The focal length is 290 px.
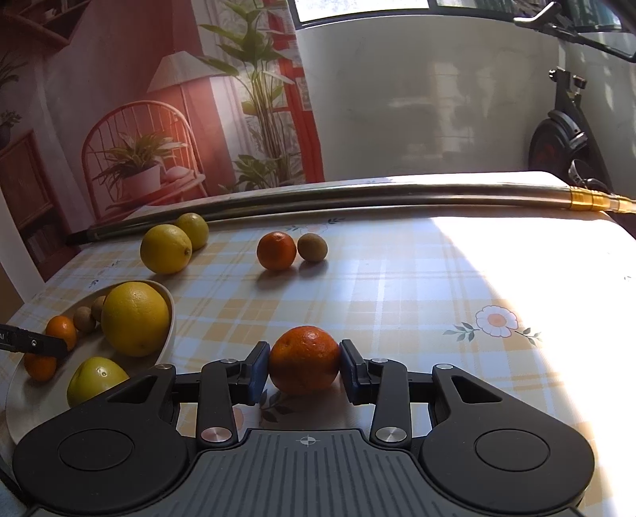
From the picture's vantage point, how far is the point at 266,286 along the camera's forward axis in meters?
0.257

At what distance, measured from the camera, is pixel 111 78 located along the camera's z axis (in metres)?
0.654

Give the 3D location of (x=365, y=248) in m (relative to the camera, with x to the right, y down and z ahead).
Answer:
(0.057, -0.028, 0.274)

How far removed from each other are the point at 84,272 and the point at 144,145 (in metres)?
0.640

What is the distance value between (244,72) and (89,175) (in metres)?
0.657

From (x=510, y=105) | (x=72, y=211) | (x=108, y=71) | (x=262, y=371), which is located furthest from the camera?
(x=510, y=105)

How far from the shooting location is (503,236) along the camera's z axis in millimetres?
242

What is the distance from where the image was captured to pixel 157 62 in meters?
0.708

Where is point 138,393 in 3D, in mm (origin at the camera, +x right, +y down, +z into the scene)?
(-49, 34, 74)

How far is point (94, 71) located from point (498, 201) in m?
1.137

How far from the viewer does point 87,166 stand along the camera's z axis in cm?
74.8

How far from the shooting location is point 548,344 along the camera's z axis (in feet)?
0.447

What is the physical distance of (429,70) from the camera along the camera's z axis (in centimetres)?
99.0

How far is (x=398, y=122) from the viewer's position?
1179 mm

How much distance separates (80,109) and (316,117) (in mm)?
1012

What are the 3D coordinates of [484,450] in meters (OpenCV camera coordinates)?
(0.037, 0.036, 0.045)

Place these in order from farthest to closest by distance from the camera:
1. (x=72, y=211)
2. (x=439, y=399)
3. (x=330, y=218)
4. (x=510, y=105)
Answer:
1. (x=510, y=105)
2. (x=72, y=211)
3. (x=330, y=218)
4. (x=439, y=399)

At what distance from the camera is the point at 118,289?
19.0 centimetres

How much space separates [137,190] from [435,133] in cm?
127.0

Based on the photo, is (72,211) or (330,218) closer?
(330,218)

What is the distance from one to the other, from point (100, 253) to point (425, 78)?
1.364 m

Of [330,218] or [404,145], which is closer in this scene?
[330,218]

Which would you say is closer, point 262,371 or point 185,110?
point 262,371
